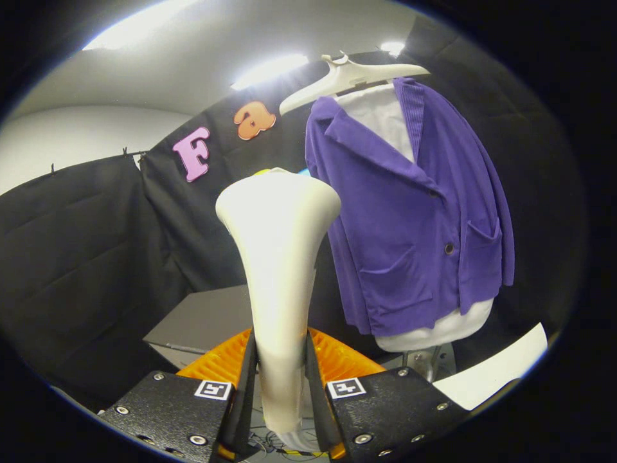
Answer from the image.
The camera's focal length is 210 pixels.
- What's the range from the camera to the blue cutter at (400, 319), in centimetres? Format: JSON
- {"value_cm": null}
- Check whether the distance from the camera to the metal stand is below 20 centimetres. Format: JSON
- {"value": false}
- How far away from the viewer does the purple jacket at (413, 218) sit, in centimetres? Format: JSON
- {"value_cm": 35}
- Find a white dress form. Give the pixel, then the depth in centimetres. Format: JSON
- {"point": [439, 331], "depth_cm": 35}
